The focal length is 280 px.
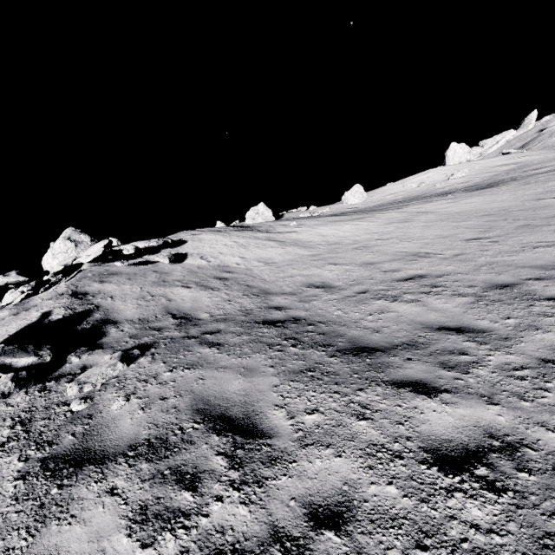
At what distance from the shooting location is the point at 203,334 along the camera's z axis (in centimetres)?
599

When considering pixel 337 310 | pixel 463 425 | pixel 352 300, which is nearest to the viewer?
pixel 463 425

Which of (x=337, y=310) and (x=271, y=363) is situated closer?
(x=271, y=363)

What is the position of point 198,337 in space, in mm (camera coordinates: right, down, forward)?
(-1665, 1265, 5824)

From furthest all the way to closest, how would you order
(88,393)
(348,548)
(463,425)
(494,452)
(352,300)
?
(352,300)
(88,393)
(463,425)
(494,452)
(348,548)

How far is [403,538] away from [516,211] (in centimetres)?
1611

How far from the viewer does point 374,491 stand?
252 centimetres

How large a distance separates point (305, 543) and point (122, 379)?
3.60 metres

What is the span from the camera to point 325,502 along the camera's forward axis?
97.6 inches

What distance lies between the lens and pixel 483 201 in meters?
17.5

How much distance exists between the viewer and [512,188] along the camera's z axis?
19547mm

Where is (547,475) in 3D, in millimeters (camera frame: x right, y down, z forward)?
(2411, 1768, 2477)

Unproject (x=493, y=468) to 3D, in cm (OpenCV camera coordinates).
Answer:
(201, 178, 258)

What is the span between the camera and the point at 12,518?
2.66 meters

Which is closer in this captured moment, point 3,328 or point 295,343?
point 295,343

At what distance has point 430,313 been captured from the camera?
577cm

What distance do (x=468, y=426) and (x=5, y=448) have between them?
5509 mm

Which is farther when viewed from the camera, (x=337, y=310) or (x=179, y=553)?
(x=337, y=310)

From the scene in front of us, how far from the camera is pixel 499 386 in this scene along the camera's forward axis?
3.59 m

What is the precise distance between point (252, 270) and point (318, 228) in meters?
7.87

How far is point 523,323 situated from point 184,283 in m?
8.74

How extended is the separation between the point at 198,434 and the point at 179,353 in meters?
2.09

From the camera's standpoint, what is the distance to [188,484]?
109 inches
